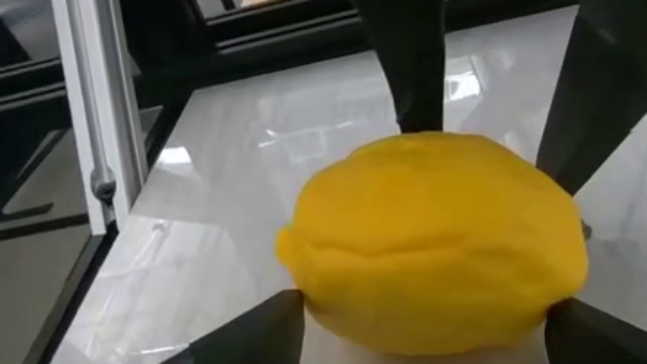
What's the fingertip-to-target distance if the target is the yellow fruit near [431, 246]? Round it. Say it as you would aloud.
three centimetres
